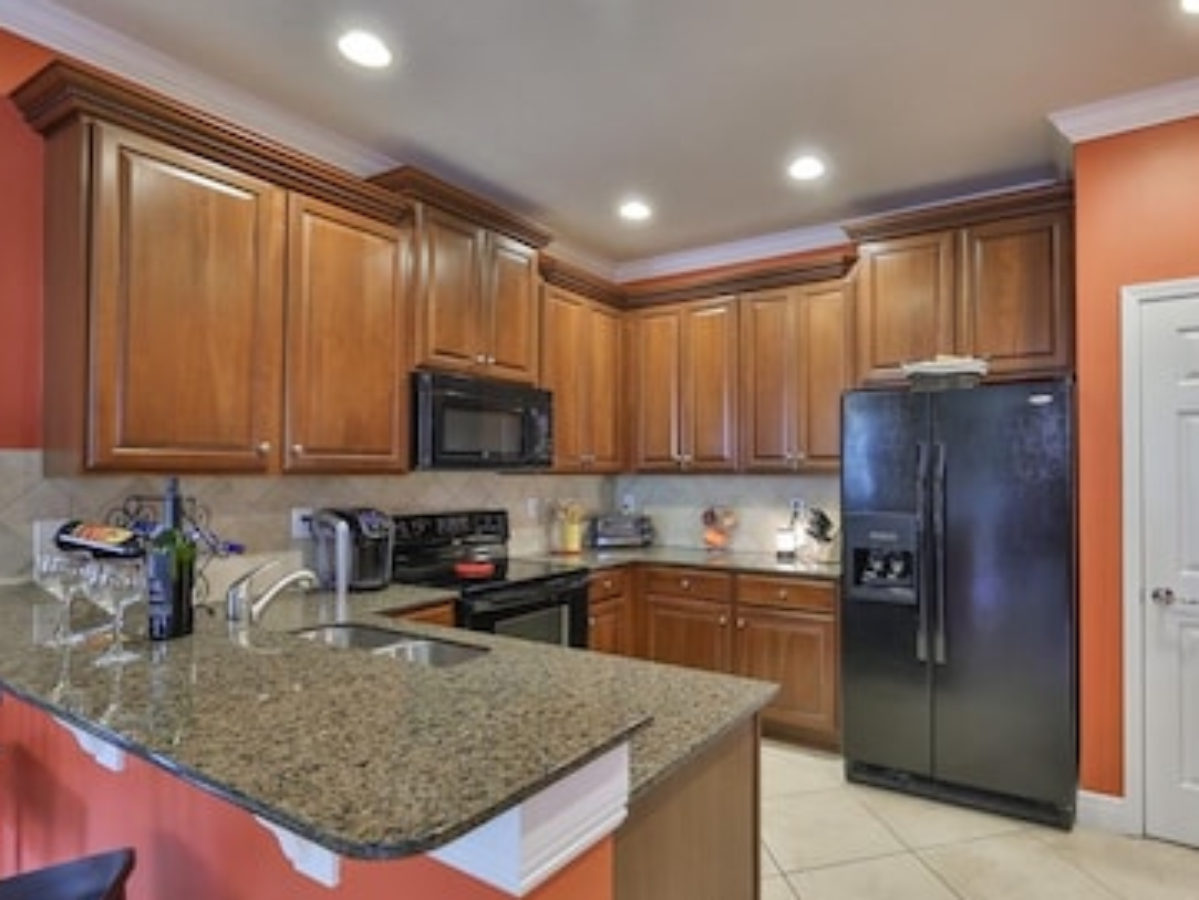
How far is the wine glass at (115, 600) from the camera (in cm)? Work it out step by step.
Edges: (115, 560), (115, 665)
Actual size ≈ 22.5 cm
Size in pixels = 665 - 560 = 105 px
Focal length ≈ 720 px
Depth = focal length × actual size / size in pixels = 720 × 22.5 / 105 = 154.3 cm
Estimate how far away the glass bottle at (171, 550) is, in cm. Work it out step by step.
Edges: (172, 477), (172, 640)
Actual size ≈ 36.1 cm
Size in pixels = 640 - 477 = 163 px
Depth = focal length × actual size / size in pixels = 720 × 36.1 / 163 = 159.5 cm
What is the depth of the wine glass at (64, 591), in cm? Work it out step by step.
Edges: (57, 550), (59, 647)
Actual size ≈ 21.0 cm
Size in pixels = √((59 - 57)² + (647 - 550)²) = 97 px
Depth = focal length × actual size / size in pixels = 720 × 21.0 / 97 = 155.9 cm
